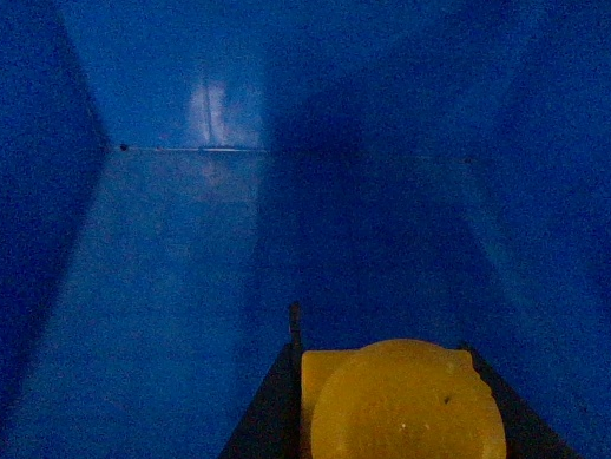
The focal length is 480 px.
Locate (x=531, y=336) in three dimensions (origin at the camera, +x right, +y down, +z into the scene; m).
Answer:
(0.139, 0.066, 0.283)

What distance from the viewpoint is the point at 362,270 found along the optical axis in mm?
316

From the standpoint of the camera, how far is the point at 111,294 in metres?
0.297

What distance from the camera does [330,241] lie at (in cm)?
33.2

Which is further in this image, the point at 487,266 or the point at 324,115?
the point at 324,115

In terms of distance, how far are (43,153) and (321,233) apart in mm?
181

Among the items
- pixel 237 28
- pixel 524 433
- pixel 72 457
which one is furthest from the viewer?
pixel 237 28

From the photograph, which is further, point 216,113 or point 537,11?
point 216,113

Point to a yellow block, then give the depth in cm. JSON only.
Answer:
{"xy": [405, 434], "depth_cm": 6.4}

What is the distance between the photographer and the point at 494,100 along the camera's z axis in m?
0.362

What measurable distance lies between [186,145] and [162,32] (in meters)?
0.089

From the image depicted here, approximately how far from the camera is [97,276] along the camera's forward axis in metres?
0.307

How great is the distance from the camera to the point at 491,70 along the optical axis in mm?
348

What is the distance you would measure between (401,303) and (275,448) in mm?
243

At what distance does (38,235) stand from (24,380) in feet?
0.272

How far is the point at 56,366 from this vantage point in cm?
26.3

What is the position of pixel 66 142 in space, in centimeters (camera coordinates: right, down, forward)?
(-15.9, -5.8, 33.0)

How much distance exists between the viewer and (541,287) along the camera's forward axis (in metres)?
0.297
